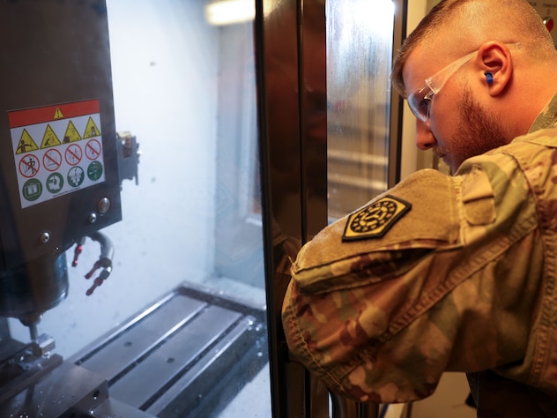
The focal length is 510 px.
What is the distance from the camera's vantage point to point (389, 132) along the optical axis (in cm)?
143

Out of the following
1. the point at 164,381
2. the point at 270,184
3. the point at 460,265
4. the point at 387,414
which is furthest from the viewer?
the point at 387,414

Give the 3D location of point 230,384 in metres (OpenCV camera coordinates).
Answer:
(-0.12, 0.42, 1.24)

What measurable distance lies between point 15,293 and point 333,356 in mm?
562

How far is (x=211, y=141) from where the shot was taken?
1.31m

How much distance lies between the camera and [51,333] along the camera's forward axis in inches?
48.2

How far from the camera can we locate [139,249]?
1.36 m

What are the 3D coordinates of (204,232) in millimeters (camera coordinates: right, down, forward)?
(-191, 60, 1328)

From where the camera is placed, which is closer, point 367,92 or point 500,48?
point 500,48

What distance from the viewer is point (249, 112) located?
3.41ft

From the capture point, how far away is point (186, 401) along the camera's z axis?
1205mm

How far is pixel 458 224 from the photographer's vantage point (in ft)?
1.89

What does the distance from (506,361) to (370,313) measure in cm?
19

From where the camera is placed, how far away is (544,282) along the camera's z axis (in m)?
0.58

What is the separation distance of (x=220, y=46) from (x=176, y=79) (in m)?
0.15

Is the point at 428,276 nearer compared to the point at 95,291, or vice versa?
the point at 428,276

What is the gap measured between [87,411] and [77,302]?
1.13 ft

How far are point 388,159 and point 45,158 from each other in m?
0.93

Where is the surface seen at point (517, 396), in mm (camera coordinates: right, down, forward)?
(360, 282, 755)

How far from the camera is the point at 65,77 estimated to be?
0.81m

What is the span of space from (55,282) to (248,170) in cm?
41

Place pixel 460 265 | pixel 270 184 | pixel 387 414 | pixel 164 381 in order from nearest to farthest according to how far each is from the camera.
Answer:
pixel 460 265 < pixel 270 184 < pixel 164 381 < pixel 387 414

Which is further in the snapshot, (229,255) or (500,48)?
(229,255)
